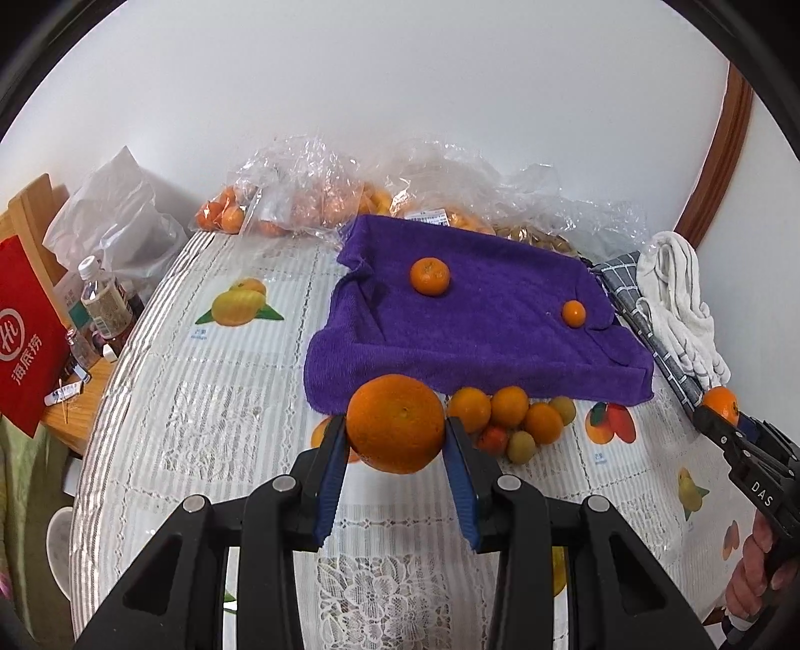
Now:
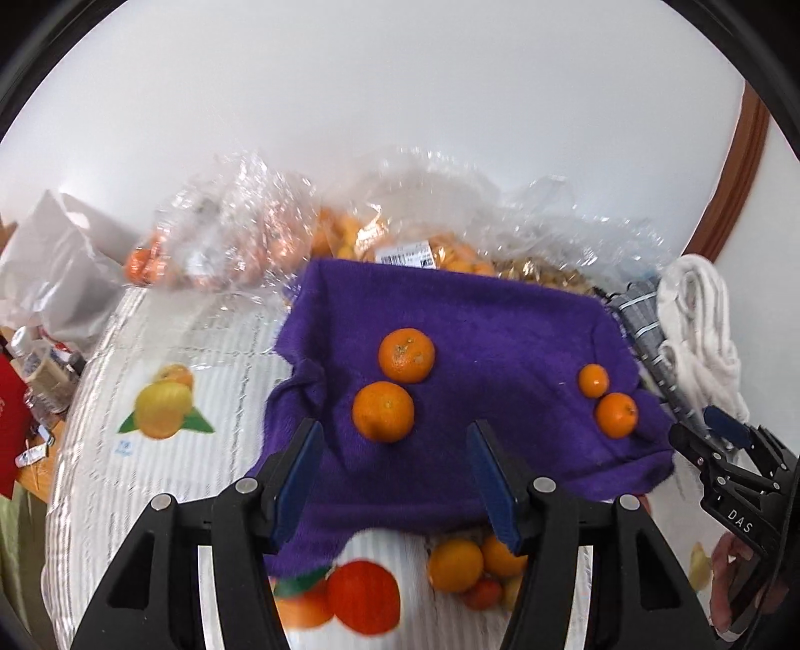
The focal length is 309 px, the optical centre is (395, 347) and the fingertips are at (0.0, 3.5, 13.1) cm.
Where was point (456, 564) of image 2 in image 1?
[471, 402]
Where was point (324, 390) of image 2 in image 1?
[373, 289]
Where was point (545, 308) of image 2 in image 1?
[535, 262]
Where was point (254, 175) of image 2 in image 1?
[316, 151]
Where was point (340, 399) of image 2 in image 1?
[382, 301]
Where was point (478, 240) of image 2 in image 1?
[482, 210]
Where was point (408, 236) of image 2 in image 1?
[429, 204]
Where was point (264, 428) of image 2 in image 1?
[329, 310]
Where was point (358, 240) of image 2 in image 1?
[393, 203]
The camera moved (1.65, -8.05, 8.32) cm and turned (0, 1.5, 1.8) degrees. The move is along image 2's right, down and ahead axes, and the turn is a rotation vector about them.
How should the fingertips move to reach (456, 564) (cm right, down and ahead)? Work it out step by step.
Match in image 1: (471, 402)
Lens distortion: too large to triangulate
Estimated depth ≈ 13.5 cm
Right of the camera ≈ 3.3 cm
Down from the camera ≈ 11.8 cm
From the fingertips = (right, down, depth) - fingertips = (3.3, 11.8, 13.5) - (0.0, 3.5, 13.1) = (3.3, 8.3, 0.4) cm
Would the fingertips close on that exact spot? no
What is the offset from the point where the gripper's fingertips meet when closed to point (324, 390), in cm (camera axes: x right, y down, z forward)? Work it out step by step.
Match in image 1: (373, 289)
Lens distortion: small
Without the rotation = (373, 289) rotated by (0, -1.5, -1.8) degrees = (363, 290)
Parallax in y = 290 - 390 = -100 px
Pixels from centre = 290 - 347 = -57 px
Depth = (focal length × move down - pixels from centre × move ahead) / parallax = (309 × (-8.05) - (-57) × 8.32) / (-100) = (-2487.45 - (-474.24)) / (-100) = -2013.21 / (-100) = 20.1 cm
Right of the camera ≈ -4.8 cm
Down from the camera ≈ 2.9 cm
From the fingertips = (right, down, depth) - fingertips = (-4.8, 2.9, 20.1) - (0.0, 3.5, 13.1) = (-4.8, -0.6, 7.0) cm
Would the fingertips close on that exact spot? no
